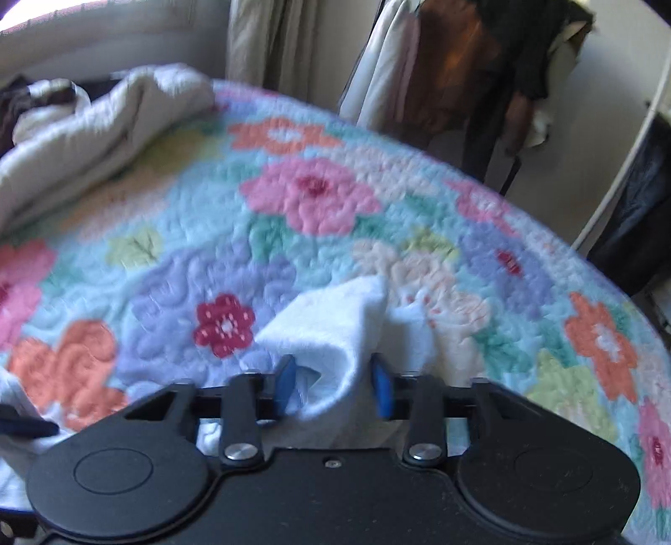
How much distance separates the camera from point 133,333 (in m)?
0.19

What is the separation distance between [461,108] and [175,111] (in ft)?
2.13

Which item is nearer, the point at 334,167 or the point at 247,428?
the point at 247,428

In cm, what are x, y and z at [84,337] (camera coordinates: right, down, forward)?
(-18.5, 3.4, 17.7)

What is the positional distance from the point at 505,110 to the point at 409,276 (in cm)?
60.9

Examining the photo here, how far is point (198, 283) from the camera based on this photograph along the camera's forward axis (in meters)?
0.23

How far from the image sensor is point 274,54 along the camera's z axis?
0.92 metres

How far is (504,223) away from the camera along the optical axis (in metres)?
0.42

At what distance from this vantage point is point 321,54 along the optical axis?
102.2cm

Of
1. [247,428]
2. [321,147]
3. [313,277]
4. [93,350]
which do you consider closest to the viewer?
[247,428]

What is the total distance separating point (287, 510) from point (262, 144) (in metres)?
0.47

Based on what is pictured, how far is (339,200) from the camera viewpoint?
347 millimetres

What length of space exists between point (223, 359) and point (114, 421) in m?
0.15

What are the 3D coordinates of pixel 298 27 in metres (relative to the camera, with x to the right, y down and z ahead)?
(-0.130, -1.013, 0.876)

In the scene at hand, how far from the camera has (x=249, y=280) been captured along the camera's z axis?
0.25 m

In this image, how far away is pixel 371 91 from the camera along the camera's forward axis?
0.68 metres

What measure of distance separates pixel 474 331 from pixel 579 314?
0.21m

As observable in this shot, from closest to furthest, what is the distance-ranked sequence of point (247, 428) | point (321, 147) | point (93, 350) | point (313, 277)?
point (247, 428) < point (93, 350) < point (313, 277) < point (321, 147)

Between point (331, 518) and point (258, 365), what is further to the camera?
point (258, 365)

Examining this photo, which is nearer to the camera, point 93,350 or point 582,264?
point 93,350

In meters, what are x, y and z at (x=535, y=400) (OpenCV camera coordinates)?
(0.182, 0.098, 0.225)

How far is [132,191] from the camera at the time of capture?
0.984 feet

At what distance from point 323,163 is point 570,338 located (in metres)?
0.39
